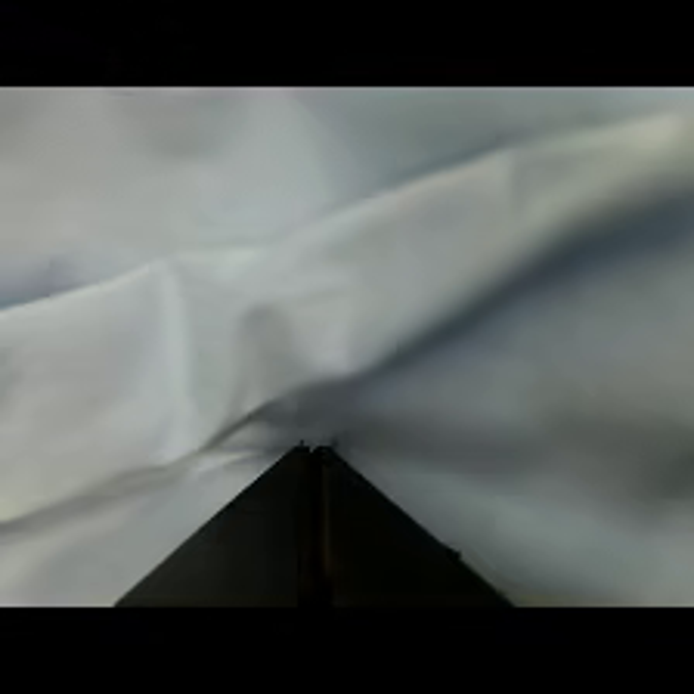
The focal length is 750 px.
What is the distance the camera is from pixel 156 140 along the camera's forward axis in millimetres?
171

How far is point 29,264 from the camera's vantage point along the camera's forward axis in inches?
6.26

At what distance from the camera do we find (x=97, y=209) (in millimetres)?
164

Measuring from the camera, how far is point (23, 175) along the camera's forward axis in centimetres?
15.4

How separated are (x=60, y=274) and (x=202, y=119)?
0.161 feet

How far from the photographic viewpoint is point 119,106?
0.164 metres

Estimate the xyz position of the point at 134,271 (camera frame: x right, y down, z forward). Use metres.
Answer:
(-0.044, -0.021, 0.174)

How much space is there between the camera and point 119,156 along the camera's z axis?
0.540ft

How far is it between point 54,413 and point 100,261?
0.120 feet

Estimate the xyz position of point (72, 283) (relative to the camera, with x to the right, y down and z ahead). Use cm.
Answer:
(-5.6, -1.7, 16.6)

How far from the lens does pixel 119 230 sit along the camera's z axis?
16.9 cm

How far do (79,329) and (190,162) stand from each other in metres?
0.047

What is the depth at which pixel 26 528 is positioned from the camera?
173mm

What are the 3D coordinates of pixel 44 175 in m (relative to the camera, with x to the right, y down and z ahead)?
(-0.059, -0.039, 0.157)

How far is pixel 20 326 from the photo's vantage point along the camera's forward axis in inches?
6.35
